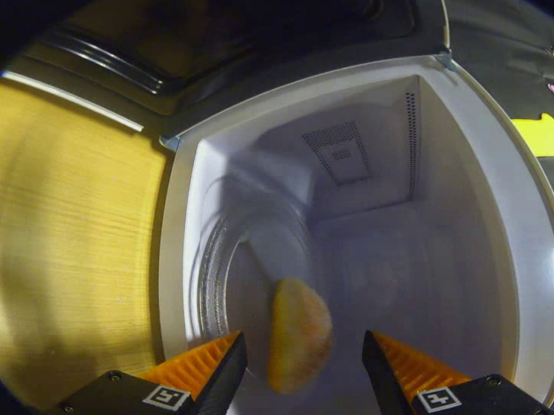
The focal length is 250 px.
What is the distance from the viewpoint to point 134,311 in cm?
13.1

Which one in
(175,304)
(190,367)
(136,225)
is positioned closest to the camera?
(190,367)

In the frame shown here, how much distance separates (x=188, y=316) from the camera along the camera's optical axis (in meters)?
0.122

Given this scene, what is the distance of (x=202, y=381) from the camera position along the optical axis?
78 mm

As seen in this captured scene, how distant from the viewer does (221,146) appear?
185 millimetres

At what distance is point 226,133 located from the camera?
0.174 metres

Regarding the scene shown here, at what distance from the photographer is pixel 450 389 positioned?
0.046 metres

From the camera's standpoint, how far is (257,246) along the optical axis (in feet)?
0.659

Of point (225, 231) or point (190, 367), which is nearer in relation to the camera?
point (190, 367)

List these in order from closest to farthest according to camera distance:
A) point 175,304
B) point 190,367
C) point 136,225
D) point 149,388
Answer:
1. point 149,388
2. point 190,367
3. point 175,304
4. point 136,225

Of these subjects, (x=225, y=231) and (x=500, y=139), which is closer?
(x=500, y=139)

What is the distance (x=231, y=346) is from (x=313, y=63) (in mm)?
199

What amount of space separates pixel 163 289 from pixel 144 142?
0.432 ft

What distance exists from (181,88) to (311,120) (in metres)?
0.098

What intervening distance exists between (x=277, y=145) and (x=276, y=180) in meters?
0.055

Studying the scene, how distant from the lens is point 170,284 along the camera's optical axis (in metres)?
0.133

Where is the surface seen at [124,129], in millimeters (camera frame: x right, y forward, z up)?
(-123, 158, 74)

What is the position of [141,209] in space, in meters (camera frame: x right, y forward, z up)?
(-0.101, 0.163, 0.001)

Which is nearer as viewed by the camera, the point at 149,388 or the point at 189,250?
the point at 149,388

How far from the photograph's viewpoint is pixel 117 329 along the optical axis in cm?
11.4

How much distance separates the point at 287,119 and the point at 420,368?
0.189m

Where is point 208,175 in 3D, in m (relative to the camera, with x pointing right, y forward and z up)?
(-0.051, 0.176, 0.027)

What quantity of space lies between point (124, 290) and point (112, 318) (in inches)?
0.95
